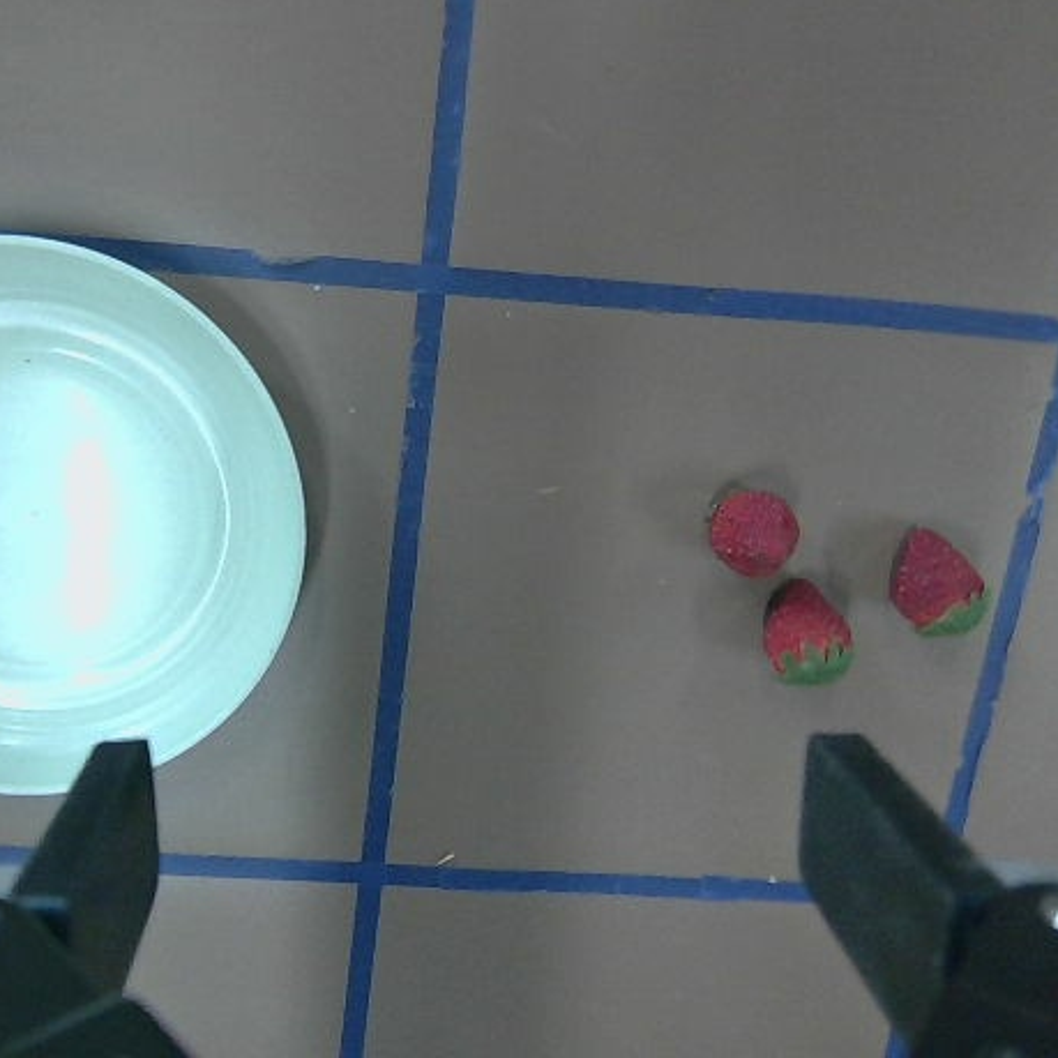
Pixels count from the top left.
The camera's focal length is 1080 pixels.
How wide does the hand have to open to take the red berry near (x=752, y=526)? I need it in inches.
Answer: 1.2 in wide.
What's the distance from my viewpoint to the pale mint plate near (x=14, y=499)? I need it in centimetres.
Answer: It's roughly 39.1 cm from the lens.
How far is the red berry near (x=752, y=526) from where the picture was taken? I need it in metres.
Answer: The depth is 0.386 m.
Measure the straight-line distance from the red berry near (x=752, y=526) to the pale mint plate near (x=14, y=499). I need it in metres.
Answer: I get 0.266 m.
